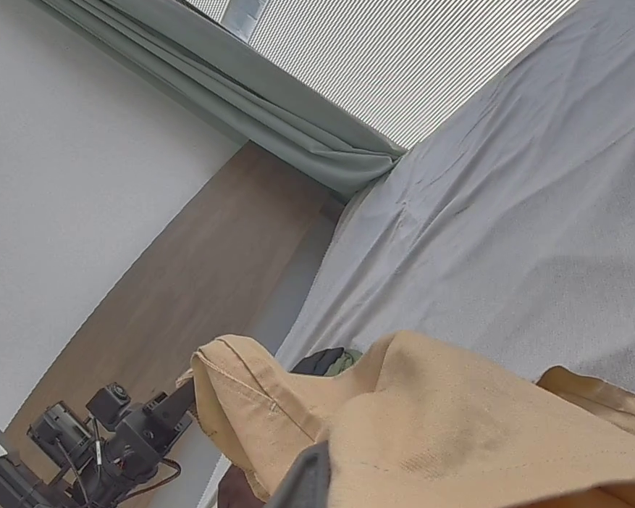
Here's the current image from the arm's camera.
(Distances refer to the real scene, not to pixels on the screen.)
distance from the spot at (358, 96) to the spot at (3, 193): 1.22 metres
the spot at (68, 14) camera distance: 1.26 metres
depth reading for the spot at (316, 109): 1.26 metres
the spot at (404, 192) depth value: 0.98 metres
straight-line distance the spot at (633, 110) to the spot at (404, 192): 0.65 metres
sensor-to-spot at (3, 193) distance: 0.96 metres
sensor-to-spot at (221, 77) distance: 1.25 metres
